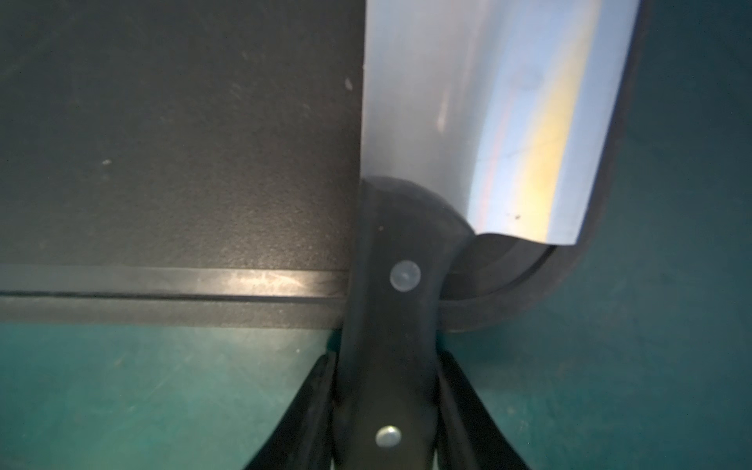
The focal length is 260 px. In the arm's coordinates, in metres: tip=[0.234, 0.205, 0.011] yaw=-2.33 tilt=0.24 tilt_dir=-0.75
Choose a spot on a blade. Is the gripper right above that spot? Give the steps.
Blade: pixel (492, 80)
Going straight down, the gripper lands at: (387, 382)
Error right in the image ≈ 0.025 m
Error up in the image ≈ 0.091 m
Image right, in the arm's axes = (cos(yaw), sin(yaw)) = (cos(-2.33), sin(-2.33)) = (-0.688, -0.725)
Image up, in the arm's axes = (-sin(yaw), cos(yaw)) = (0.725, -0.688)
Move = error right * image right + error up * image up = 0.025 * (-0.688, -0.725) + 0.091 * (0.725, -0.688) = (0.049, -0.081) m
Target = tip + move = (0.234, 0.205) + (0.049, -0.081) = (0.283, 0.124) m
Distance to move = sqrt(0.049^2 + (-0.081)^2) = 0.095 m
Lined up (within 0.02 m)? 0.095 >= 0.02, so no
